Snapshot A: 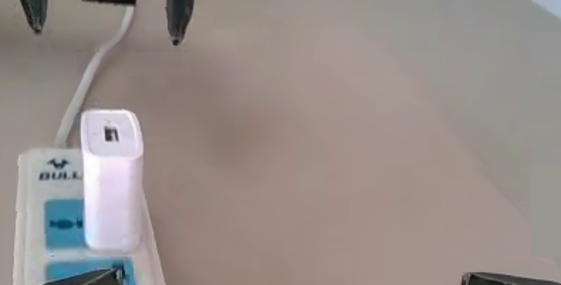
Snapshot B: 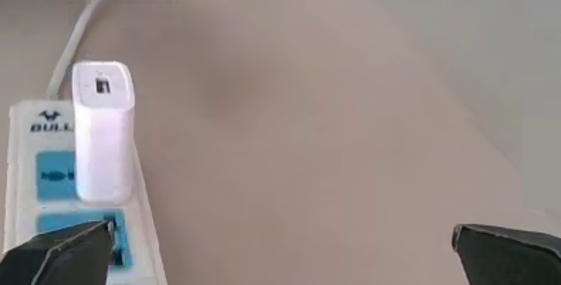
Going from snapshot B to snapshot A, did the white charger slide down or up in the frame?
down
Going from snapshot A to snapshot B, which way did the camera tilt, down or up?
down
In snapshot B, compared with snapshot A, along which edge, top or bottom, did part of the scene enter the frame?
bottom
